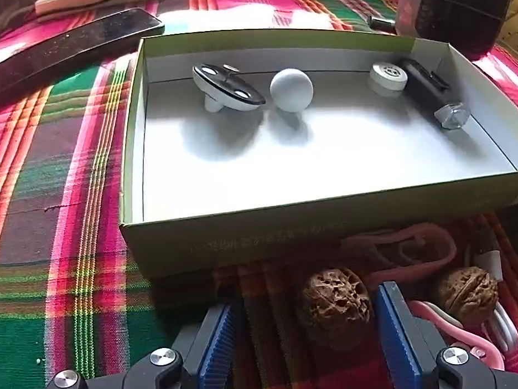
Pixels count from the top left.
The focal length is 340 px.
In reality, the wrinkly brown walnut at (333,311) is 0.026m wide.
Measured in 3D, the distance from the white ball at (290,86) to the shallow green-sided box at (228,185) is 0.071m.
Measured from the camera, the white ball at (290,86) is 0.188m away.
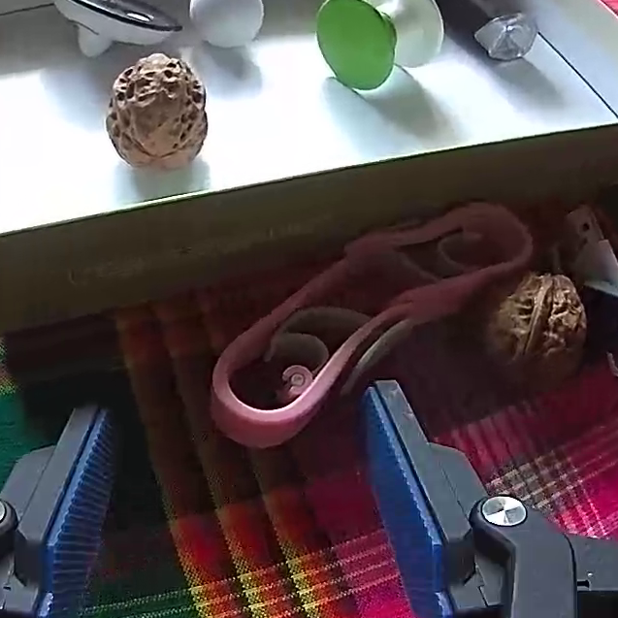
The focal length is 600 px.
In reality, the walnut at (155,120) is 0.025m wide.
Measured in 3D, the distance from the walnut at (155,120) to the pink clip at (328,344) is 0.069m.
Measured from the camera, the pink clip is 0.134m away.
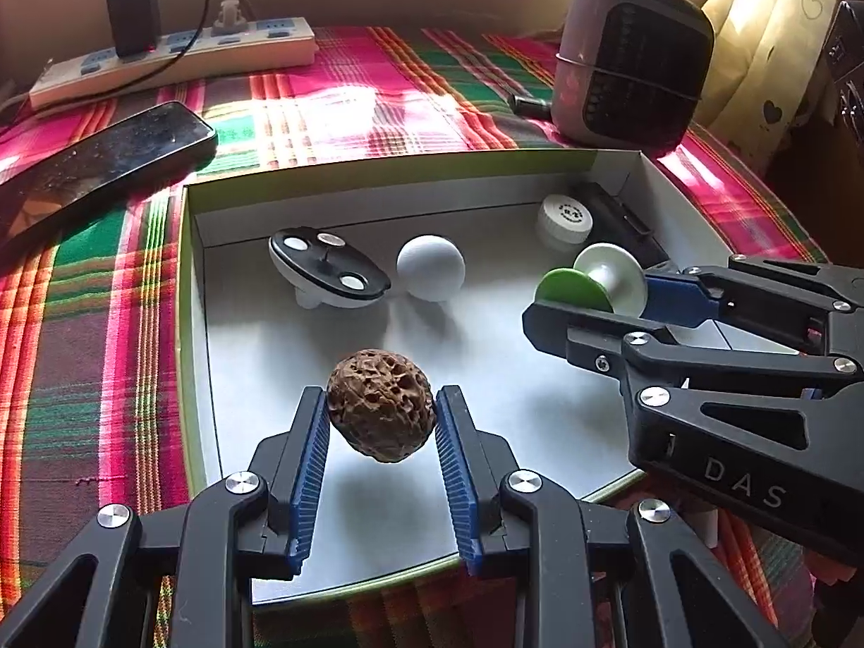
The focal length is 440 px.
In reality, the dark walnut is 0.027m wide.
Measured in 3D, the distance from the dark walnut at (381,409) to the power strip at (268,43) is 0.311m.
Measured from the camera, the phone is 0.214m away.
